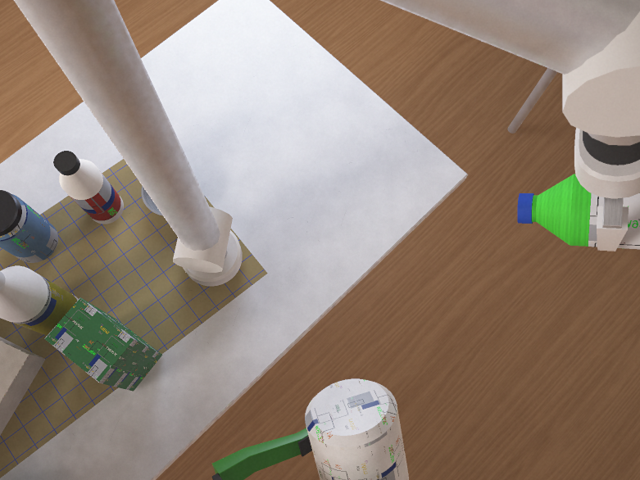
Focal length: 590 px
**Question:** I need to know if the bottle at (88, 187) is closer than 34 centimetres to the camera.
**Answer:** no

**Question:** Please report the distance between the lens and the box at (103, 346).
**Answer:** 71.5 centimetres

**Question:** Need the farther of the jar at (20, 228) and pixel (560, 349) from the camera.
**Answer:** pixel (560, 349)

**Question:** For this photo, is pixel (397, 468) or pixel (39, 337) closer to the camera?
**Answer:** pixel (397, 468)

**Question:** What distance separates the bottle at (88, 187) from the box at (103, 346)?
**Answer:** 22.9 centimetres

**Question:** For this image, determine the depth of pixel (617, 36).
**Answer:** 29.2 centimetres

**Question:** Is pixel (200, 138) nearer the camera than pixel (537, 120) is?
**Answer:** yes

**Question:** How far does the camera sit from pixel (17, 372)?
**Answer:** 79.6 centimetres

